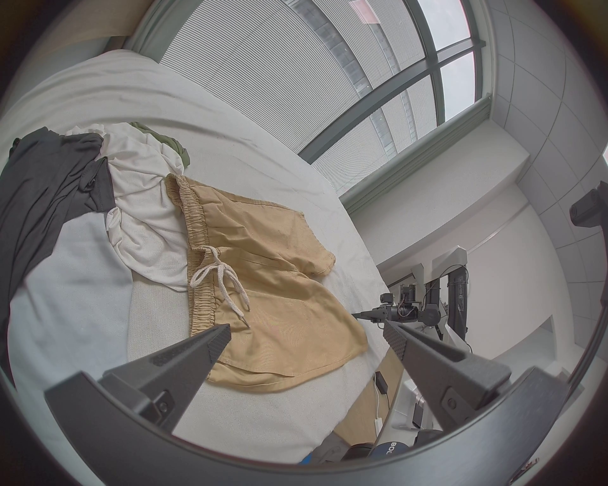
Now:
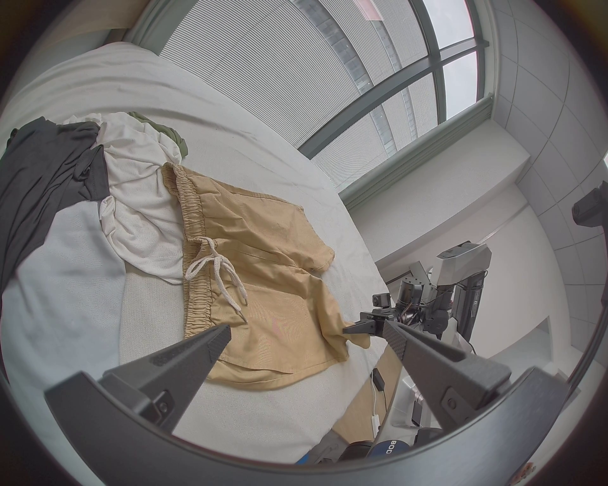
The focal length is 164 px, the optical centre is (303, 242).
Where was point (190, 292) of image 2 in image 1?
[194, 299]
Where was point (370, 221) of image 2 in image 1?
[371, 225]
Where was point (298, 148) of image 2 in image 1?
[298, 153]
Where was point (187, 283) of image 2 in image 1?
[192, 290]
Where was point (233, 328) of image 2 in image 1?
[235, 333]
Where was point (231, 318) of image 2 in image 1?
[234, 324]
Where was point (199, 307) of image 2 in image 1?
[203, 313]
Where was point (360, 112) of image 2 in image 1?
[359, 116]
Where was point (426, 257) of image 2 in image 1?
[427, 259]
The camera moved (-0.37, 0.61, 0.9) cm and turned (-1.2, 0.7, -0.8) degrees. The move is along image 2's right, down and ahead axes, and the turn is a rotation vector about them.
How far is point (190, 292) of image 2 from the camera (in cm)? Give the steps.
Match in image 1: (194, 299)
Lens distortion: too large to triangulate
Depth ≈ 18.3 cm
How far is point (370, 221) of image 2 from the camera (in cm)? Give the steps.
Match in image 1: (371, 225)
Lens distortion: small
Corrected for the turn = (371, 225) rotated by (1.2, -0.7, 0.8) degrees = (369, 223)
Parallax in y = 223 - 221 = 2 px, too small to triangulate
Depth ≈ 209.4 cm
